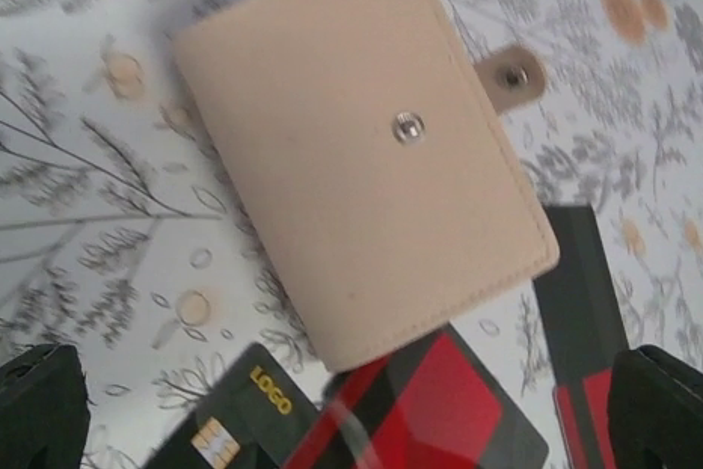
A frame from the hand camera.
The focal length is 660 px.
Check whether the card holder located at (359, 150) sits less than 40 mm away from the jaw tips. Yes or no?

No.

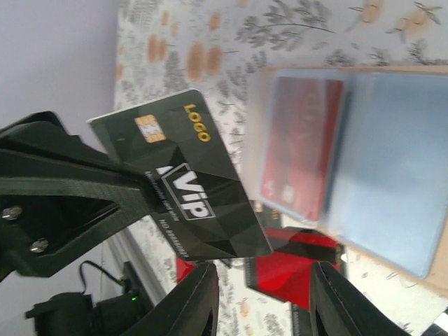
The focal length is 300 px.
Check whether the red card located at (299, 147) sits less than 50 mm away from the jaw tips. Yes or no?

No.

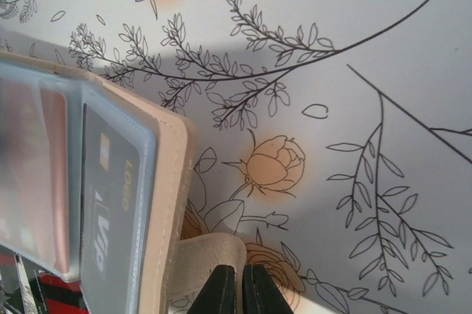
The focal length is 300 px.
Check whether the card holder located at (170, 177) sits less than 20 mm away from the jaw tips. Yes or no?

No.

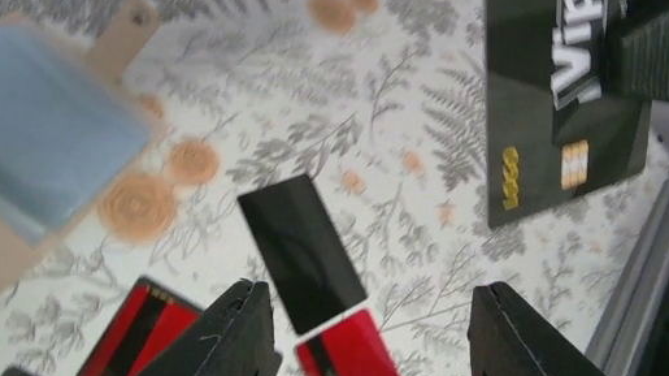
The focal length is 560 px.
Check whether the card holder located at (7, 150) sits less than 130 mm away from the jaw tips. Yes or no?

No.

